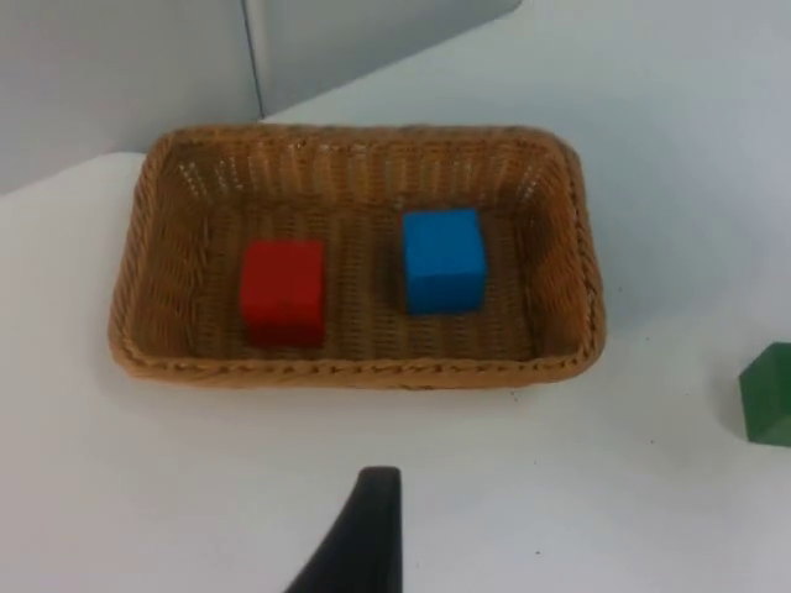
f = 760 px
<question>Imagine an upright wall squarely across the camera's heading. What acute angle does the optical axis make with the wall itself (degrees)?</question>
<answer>~32°</answer>
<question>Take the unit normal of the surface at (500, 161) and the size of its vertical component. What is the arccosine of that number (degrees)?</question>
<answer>~73°</answer>
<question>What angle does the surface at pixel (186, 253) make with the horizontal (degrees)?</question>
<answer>~68°</answer>
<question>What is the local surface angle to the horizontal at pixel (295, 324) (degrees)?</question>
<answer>~89°</answer>
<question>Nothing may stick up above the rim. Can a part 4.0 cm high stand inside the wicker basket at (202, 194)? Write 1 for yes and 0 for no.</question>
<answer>1</answer>
